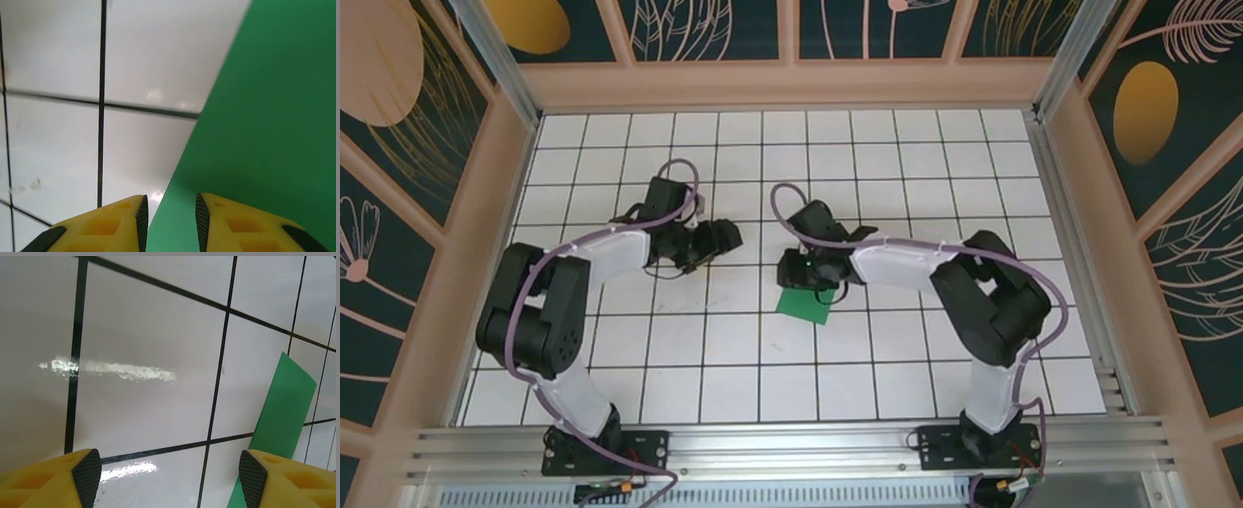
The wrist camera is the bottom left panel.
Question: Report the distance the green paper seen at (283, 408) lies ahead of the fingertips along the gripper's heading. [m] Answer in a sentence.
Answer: The approach depth from the fingertips to the green paper seen at (283, 408) is about 0.118 meters.

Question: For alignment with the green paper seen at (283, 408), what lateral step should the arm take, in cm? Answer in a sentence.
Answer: The TCP must translate sideways to align with the green paper seen at (283, 408), by 12.3 centimeters to the right.

